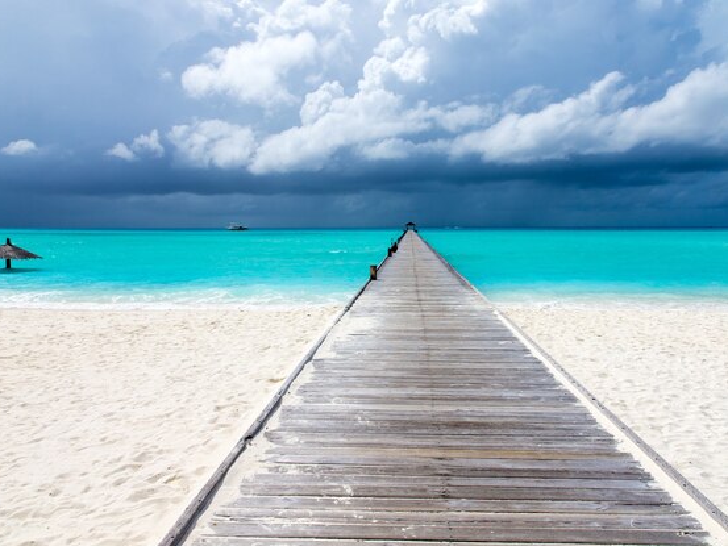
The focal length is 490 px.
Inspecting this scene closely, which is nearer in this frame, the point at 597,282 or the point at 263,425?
the point at 263,425

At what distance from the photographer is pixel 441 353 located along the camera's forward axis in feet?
24.0

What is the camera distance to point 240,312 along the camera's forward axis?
15906 millimetres

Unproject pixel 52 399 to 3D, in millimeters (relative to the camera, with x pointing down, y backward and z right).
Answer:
(1892, -7409, -4659)

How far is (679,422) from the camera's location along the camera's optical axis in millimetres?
6134

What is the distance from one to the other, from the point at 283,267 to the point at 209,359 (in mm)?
26318

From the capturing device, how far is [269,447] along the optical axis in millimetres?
4214

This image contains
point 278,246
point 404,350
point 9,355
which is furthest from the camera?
point 278,246

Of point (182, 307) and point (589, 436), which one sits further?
point (182, 307)

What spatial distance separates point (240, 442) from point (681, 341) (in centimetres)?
1073

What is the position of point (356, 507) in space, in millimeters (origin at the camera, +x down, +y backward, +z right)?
(1599, -3324, -52)

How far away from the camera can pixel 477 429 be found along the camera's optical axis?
14.9 feet

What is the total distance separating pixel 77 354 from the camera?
33.4 feet

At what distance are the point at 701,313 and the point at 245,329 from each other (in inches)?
557

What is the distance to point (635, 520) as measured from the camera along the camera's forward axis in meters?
3.16

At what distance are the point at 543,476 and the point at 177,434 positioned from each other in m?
4.33

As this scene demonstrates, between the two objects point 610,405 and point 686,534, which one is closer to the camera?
point 686,534

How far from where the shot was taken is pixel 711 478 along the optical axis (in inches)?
183

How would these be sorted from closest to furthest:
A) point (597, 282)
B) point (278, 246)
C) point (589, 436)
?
point (589, 436) < point (597, 282) < point (278, 246)

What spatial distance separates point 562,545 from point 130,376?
7.72 meters

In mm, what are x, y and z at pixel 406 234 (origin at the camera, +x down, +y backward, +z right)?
(-5519, -70615, 6147)

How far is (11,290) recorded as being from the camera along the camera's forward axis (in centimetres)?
2281

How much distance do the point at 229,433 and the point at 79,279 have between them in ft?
85.2
